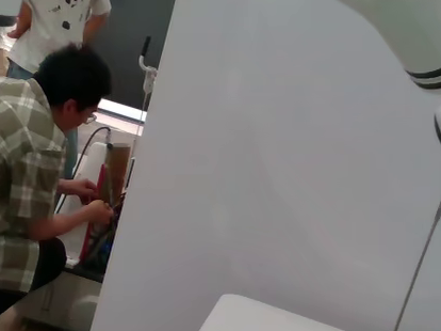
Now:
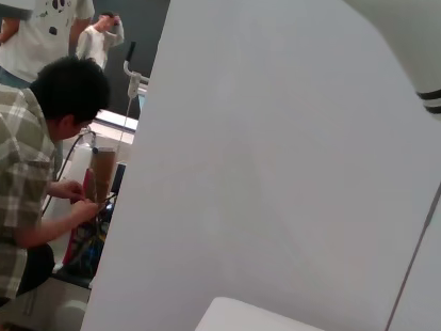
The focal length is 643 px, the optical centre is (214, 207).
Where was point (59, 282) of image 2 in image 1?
[72, 276]
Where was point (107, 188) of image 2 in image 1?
[122, 183]
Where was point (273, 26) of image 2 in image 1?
[279, 20]
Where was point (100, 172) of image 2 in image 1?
[115, 167]
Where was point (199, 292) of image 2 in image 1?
[208, 288]
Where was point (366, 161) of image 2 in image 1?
[375, 156]
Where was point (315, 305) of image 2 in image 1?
[324, 301]
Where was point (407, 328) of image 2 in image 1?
[417, 324]
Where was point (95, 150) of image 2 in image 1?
[110, 145]
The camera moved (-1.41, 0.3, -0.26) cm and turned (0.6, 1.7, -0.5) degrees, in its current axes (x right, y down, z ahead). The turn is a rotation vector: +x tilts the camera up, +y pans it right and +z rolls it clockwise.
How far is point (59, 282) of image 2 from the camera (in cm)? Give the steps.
Match in image 1: (72, 276)
Lens distortion: small
With the camera's turn undone = (72, 276) rotated by (-0.6, -1.7, 0.5) degrees = (51, 282)
Parallax in x = 51 - 59 = -8 px, too small to triangulate
Estimated depth ≈ 220.4 cm
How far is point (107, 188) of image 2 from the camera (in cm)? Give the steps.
Match in image 1: (122, 183)
Lens distortion: small
With the camera's turn undone = (122, 183) rotated by (-0.6, -1.7, 0.5) degrees = (103, 189)
Parallax in x = 103 - 107 = -4 px, too small to triangulate
Estimated depth ≈ 226.0 cm
